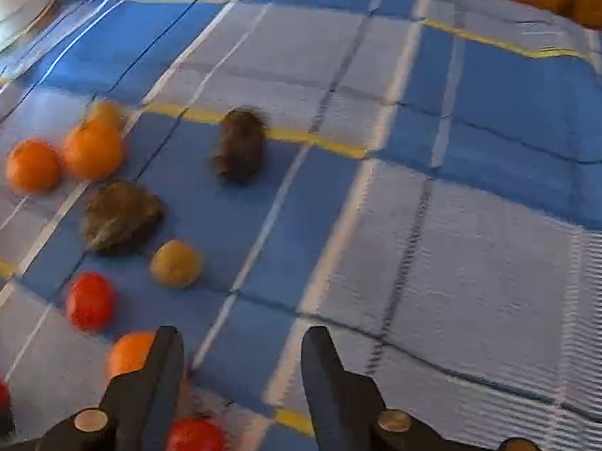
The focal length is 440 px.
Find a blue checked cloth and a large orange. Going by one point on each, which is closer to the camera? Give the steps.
Blue checked cloth: at (530, 224), depth ≈ 19.9 cm
Large orange: at (95, 145), depth ≈ 25.7 cm
Depths: 19.9 < 25.7
Closer: blue checked cloth
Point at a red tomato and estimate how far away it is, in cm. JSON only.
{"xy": [197, 445], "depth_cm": 15.5}
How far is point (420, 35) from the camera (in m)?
0.30
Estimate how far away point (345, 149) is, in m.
0.25
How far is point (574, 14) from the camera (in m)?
0.29
